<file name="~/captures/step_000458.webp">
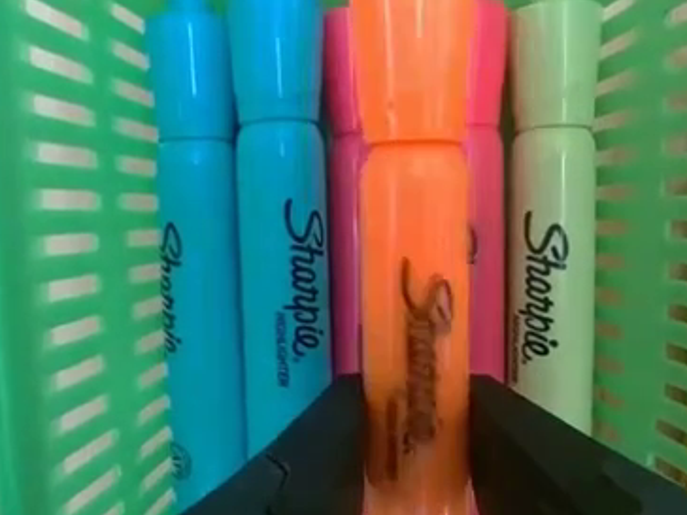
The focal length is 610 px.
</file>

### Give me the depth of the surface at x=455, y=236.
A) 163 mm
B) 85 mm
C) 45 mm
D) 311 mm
B

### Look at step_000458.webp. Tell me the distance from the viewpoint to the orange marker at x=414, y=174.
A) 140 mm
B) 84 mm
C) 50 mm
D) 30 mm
B

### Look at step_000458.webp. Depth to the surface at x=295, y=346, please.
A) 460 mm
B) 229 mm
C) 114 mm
C

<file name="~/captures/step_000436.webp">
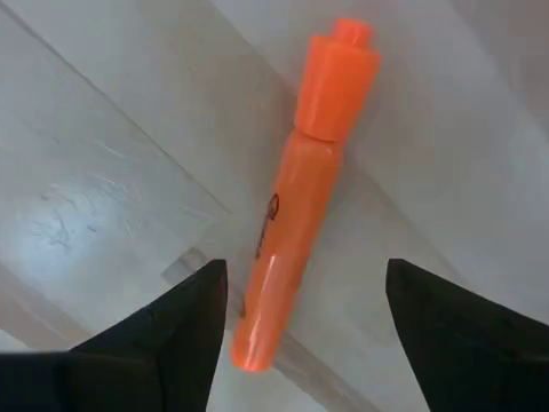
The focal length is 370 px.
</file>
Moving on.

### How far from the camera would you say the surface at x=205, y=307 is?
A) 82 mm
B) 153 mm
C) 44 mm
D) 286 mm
A

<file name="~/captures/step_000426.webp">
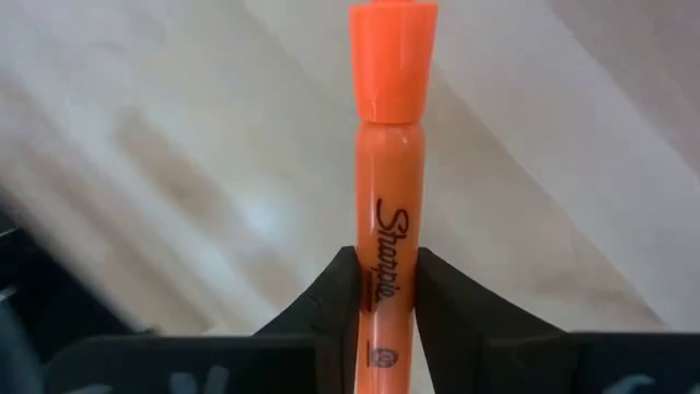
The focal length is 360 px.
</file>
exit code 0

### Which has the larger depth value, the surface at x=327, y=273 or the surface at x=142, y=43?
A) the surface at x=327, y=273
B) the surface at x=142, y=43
B

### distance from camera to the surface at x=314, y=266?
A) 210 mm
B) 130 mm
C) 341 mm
A

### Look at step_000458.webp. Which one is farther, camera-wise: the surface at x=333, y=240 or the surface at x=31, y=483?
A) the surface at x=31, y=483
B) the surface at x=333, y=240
B

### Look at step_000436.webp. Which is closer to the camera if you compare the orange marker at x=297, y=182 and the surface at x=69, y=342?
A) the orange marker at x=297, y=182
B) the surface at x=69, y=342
A

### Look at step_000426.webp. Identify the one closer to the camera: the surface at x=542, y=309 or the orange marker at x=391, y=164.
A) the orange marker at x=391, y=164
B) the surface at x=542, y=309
A

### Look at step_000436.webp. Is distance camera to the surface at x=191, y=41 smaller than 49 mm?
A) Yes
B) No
B

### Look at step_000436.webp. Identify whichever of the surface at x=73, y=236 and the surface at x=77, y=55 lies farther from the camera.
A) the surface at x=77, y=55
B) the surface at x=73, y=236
B

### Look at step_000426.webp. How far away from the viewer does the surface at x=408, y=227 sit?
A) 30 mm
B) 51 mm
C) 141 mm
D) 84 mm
D

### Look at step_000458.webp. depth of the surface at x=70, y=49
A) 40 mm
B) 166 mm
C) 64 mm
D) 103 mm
D

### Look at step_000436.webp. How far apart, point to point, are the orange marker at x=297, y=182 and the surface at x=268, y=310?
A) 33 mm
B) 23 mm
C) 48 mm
C

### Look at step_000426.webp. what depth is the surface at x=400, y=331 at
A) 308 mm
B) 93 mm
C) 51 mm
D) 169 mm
B

